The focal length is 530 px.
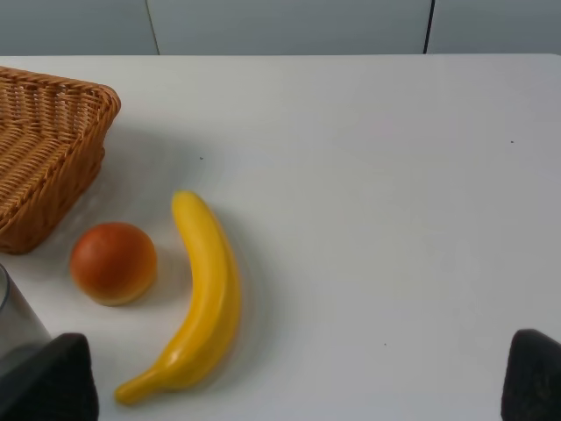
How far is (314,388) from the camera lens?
0.377m

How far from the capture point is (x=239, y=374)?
15.24 inches

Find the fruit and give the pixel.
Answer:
(115,264)

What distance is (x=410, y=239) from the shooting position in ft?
1.519

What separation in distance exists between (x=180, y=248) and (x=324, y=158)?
175 mm

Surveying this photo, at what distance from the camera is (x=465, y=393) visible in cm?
37.2

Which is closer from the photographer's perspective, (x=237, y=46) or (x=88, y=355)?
(x=88, y=355)

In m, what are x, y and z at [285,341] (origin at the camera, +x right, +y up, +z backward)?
(0.005, -0.097, -0.403)

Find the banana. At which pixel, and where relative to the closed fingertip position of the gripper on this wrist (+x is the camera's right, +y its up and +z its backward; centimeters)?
(202, 299), offset (-6.0, -3.2, -26.6)

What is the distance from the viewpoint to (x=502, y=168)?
517 mm

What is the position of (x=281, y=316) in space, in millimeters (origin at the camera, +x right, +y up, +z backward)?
(3, -81, -417)

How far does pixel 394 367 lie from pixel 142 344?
7.46 inches

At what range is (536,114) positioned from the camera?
568mm

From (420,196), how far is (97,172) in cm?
31.2

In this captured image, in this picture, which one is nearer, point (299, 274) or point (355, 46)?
point (299, 274)

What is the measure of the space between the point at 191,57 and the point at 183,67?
0.023 m

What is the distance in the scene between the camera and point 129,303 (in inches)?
16.97

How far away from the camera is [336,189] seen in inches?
19.94

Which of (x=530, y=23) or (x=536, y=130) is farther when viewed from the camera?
(x=530, y=23)
